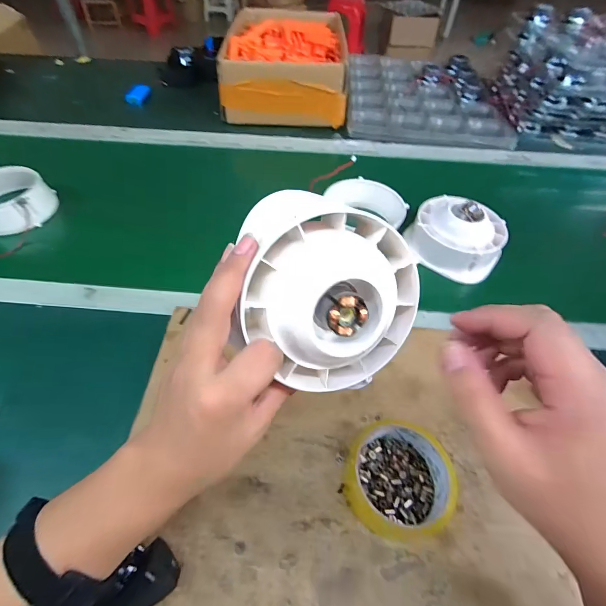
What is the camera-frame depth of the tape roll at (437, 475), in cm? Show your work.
Opposite edges: (398, 422), (398, 540)
Physical size across the line of sight ~ 10.9 cm
Size in pixels = 540 - 422 = 118 px
Focal length ~ 350 px
Depth = focal length * physical size / size in pixels = 350 * 10.9 / 118 = 32.3 cm
